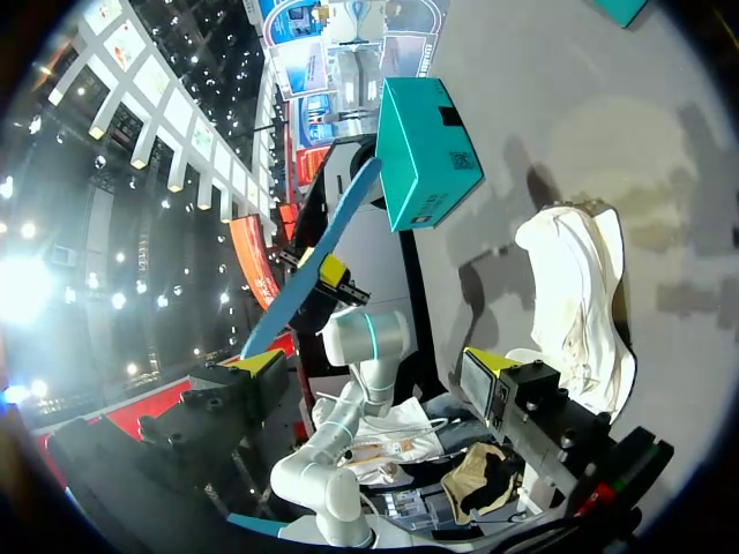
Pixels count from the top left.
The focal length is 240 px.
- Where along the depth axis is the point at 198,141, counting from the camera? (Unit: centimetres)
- 476.9cm.
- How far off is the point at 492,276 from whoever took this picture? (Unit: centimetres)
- 47.4cm.
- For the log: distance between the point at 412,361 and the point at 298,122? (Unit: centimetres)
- 727.6cm.
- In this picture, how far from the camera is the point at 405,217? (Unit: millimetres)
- 630mm.
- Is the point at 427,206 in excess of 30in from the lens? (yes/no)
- No.
